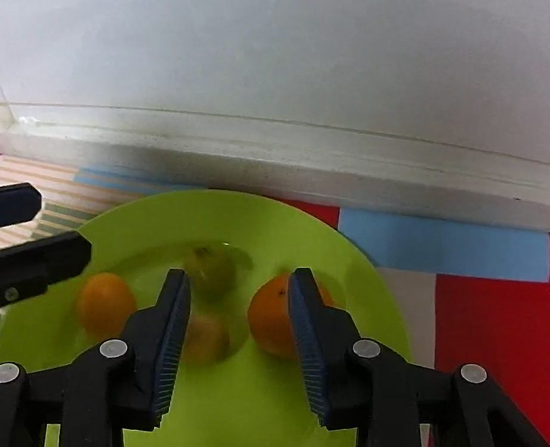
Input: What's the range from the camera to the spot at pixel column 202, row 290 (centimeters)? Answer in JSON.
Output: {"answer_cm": 19.8}
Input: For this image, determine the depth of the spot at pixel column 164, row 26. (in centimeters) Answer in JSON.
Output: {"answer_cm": 17.0}
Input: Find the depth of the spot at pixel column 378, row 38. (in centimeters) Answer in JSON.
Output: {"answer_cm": 15.7}
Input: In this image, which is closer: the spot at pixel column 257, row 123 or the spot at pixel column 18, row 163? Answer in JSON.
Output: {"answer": "spot at pixel column 257, row 123"}
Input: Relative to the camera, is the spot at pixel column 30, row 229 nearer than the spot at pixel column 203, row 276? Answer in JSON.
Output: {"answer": false}
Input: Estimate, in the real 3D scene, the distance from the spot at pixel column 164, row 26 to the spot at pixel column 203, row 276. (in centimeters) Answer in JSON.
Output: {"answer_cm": 13.7}
